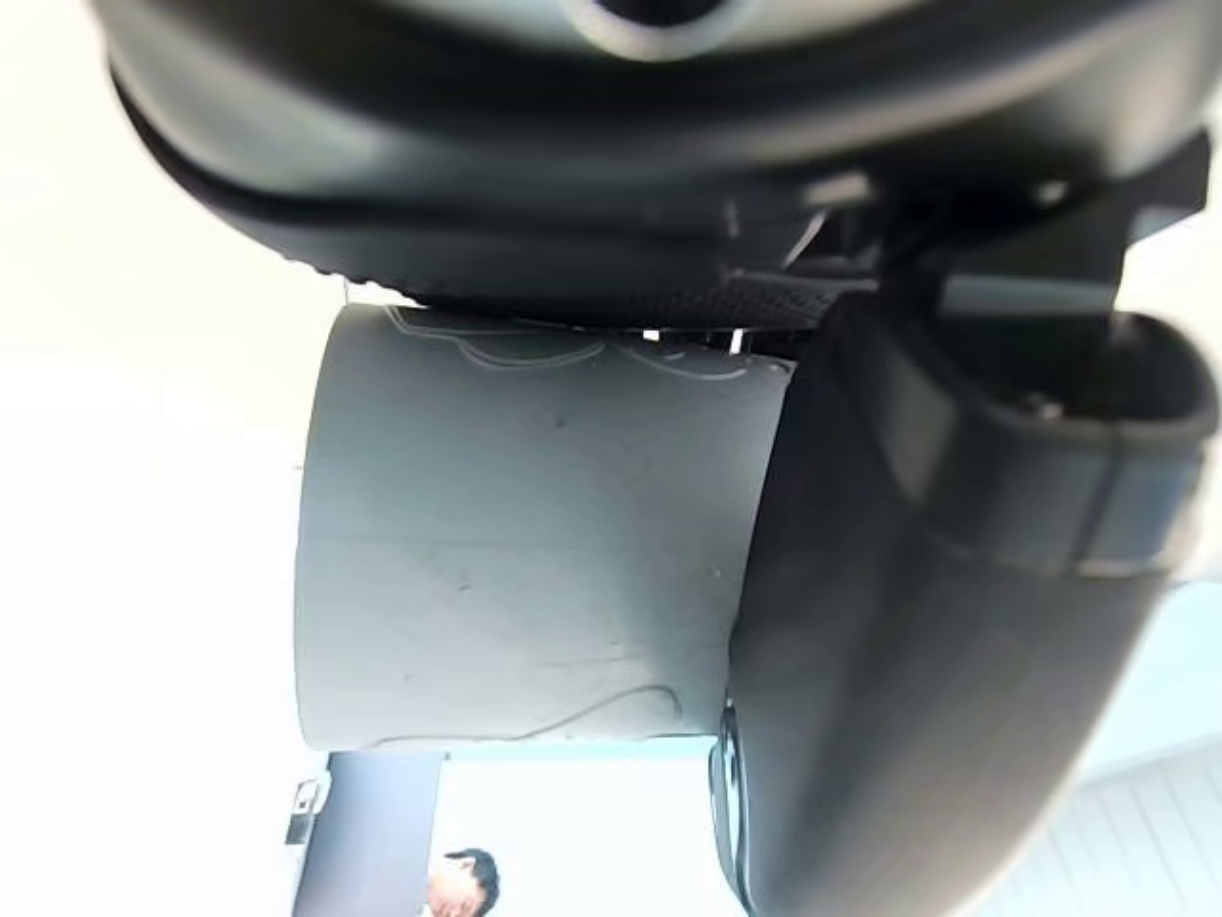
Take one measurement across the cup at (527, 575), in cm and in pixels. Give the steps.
Physical size ≈ 5.2 cm
Edges: (506, 738), (560, 333)
Apparent size = √((560 − 506)² + (738 − 333)²) = 409 px
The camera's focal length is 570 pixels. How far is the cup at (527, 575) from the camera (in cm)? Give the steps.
Depth = focal length × physical size / apparent size = 570 × 5.2 / 409 = 7.2 cm
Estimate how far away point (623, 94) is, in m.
0.04
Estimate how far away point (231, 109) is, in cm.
4.3
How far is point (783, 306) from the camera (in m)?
0.07
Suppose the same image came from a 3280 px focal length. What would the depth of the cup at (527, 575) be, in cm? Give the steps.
Depth = focal length × physical size / apparent size = 3280 × 5.2 / 409 = 41.7 cm
